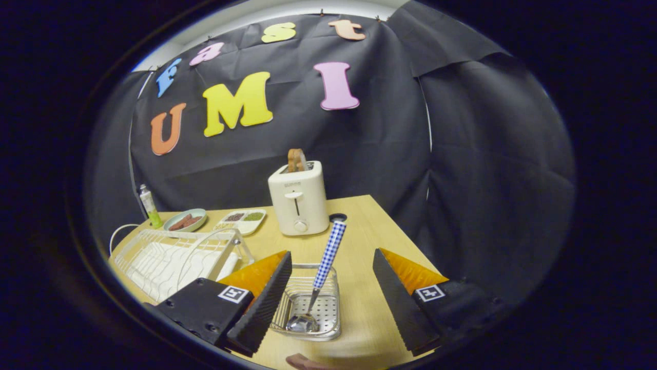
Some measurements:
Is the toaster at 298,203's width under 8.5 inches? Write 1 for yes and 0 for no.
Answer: 1
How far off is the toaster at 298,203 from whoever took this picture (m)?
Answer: ~0.349 metres
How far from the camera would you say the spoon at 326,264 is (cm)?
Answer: ~13.7 centimetres
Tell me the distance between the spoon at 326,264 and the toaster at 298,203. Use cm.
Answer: ~22.7 centimetres
